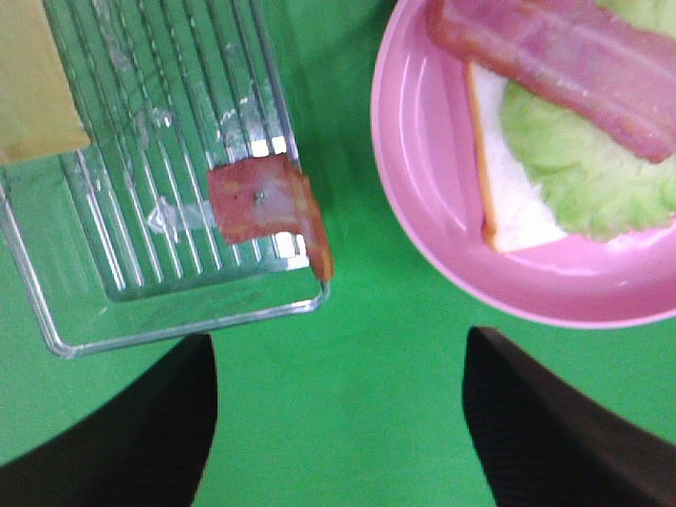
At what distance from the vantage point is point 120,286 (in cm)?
28.7

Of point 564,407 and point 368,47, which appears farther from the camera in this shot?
point 368,47

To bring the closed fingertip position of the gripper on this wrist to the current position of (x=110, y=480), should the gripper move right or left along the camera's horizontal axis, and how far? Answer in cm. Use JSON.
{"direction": "left", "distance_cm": 2.9}

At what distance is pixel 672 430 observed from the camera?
29.6 centimetres

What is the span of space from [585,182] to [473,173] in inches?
1.98

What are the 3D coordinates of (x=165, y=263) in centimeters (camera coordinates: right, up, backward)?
(-9.2, -1.8, -28.2)

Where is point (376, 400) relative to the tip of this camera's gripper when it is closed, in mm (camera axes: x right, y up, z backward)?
(23, -66, -177)

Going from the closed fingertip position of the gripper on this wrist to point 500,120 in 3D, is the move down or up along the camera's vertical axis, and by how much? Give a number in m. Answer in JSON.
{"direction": "up", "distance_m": 0.081}

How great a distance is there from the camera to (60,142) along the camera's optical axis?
0.254 metres

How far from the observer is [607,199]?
0.241m

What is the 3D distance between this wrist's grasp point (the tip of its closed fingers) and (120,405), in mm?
49

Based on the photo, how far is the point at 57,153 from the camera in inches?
9.94

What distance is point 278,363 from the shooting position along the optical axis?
11.61 inches

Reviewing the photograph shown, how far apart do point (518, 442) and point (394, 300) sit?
0.191m

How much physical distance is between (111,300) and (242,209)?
0.303 feet

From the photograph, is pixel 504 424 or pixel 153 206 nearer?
pixel 504 424

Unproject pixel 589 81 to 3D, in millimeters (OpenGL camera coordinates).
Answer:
(110, 64, -227)

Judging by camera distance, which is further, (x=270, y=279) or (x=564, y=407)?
(x=270, y=279)

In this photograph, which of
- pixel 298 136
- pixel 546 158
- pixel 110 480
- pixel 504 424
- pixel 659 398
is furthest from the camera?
pixel 659 398

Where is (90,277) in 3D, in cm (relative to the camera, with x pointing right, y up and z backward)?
(-13.4, -2.6, -28.6)

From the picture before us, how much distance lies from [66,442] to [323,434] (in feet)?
0.812

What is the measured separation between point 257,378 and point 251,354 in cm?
1.5

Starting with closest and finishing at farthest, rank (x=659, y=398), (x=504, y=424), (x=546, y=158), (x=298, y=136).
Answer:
(x=504, y=424), (x=546, y=158), (x=298, y=136), (x=659, y=398)

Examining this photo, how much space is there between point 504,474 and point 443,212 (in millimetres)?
176

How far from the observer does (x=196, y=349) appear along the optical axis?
10.6 centimetres

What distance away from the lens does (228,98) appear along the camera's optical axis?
26.2cm

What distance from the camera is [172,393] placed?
92 millimetres
